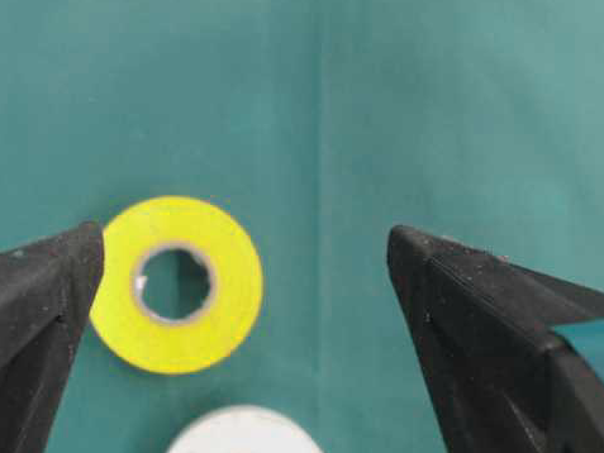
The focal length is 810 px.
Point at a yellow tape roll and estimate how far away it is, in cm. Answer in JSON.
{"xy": [158, 344], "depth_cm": 33.8}
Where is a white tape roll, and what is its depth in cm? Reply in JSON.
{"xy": [238, 437], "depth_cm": 33.5}
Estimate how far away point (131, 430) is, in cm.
35.1
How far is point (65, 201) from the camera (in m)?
0.361
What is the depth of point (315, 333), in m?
0.361
